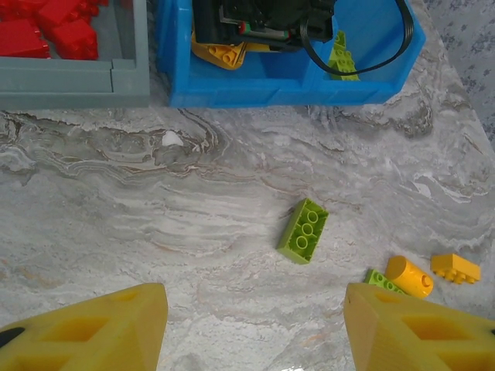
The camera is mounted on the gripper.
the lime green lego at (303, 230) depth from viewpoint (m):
0.33
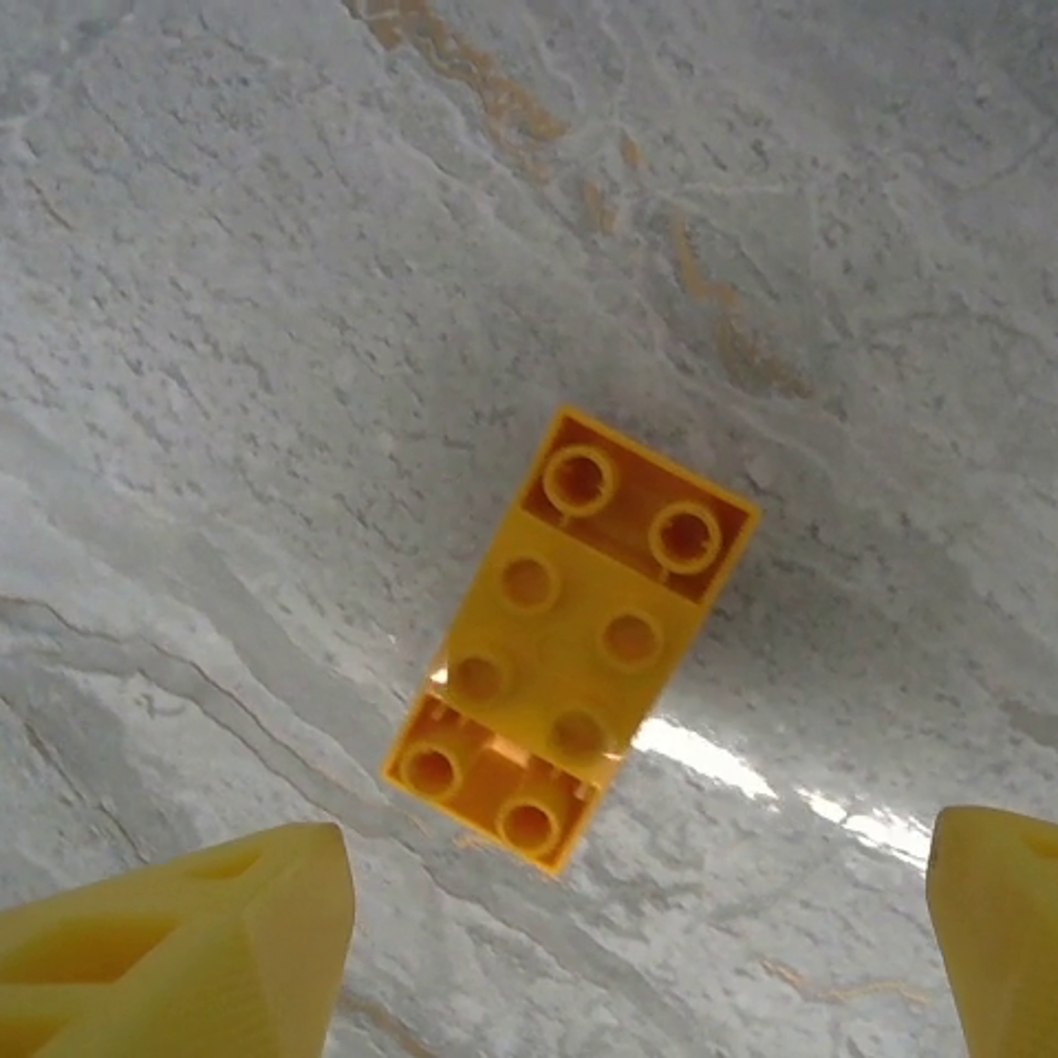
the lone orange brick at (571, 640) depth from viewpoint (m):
0.12
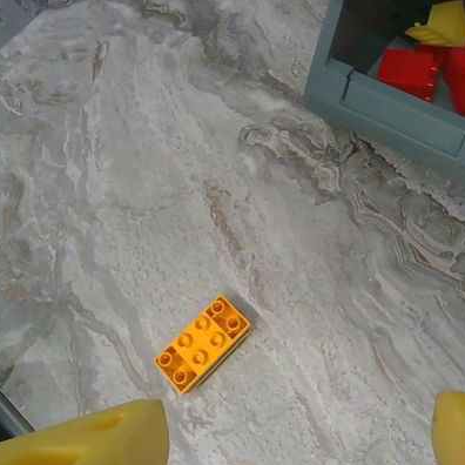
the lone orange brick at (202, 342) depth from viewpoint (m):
0.30
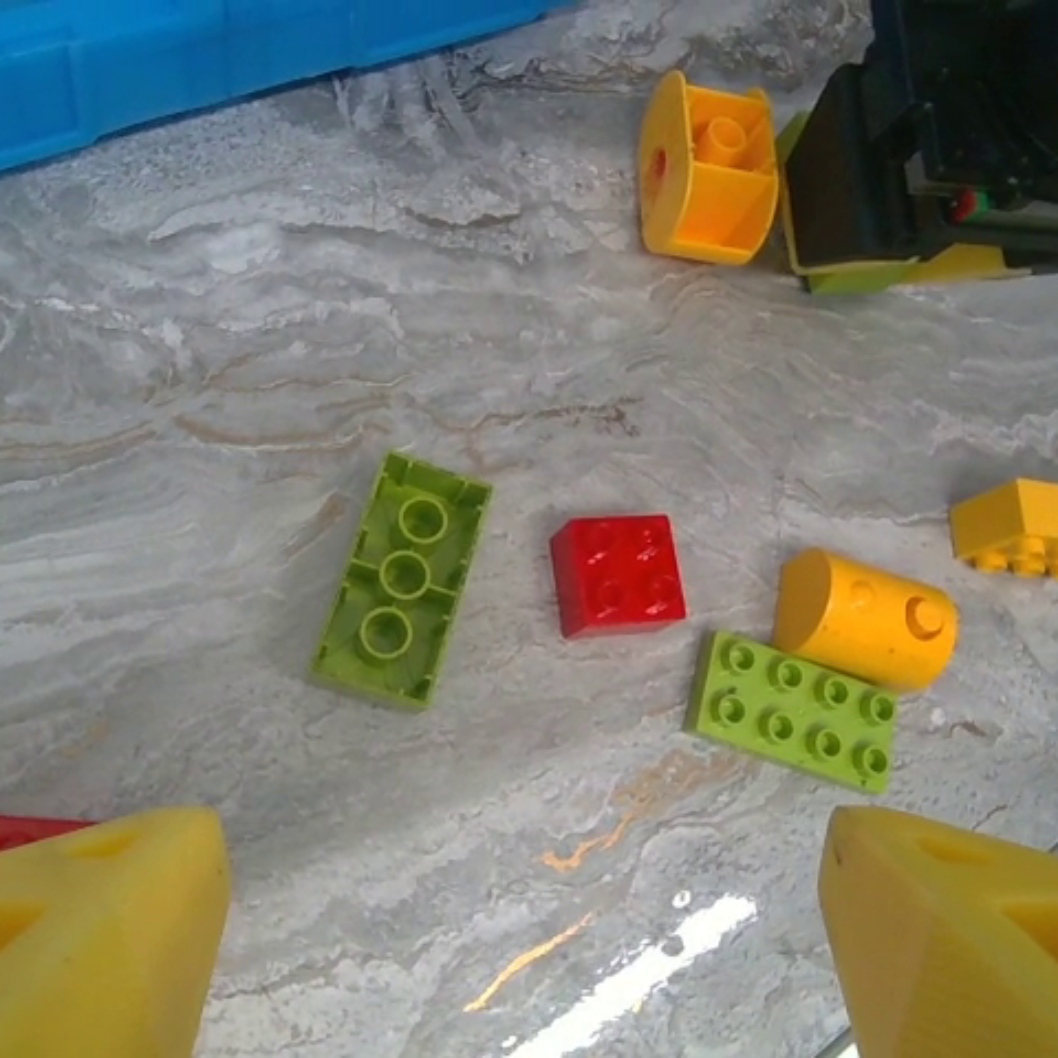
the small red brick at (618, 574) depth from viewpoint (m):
0.25
